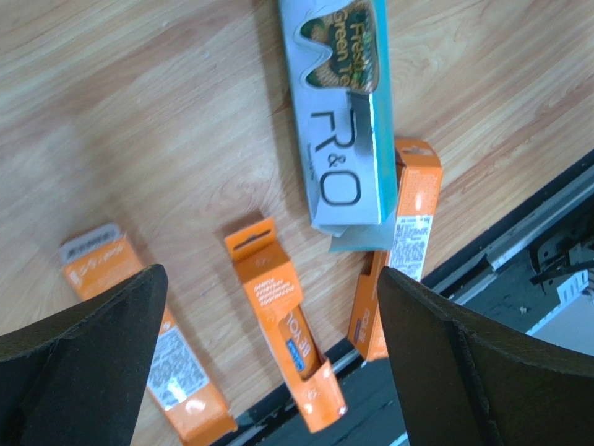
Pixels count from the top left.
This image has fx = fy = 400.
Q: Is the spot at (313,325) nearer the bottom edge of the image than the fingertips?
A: Yes.
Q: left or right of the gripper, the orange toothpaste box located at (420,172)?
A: Going by the photo, right.
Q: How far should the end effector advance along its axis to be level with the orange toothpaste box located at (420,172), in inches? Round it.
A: Around 5 inches to go.
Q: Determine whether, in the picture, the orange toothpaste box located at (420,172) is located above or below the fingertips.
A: In the picture, the orange toothpaste box located at (420,172) is above the fingertips.
